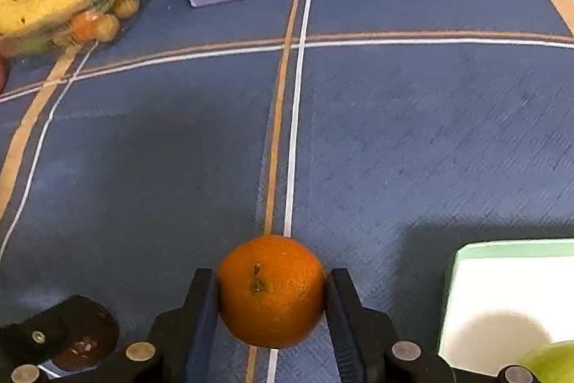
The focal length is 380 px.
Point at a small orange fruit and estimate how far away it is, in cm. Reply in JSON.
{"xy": [271, 283], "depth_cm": 11.6}
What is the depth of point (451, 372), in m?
0.068
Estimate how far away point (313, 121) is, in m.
0.204
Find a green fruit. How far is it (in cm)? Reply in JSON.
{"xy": [569, 370], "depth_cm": 8.7}
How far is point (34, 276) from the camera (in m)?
0.207
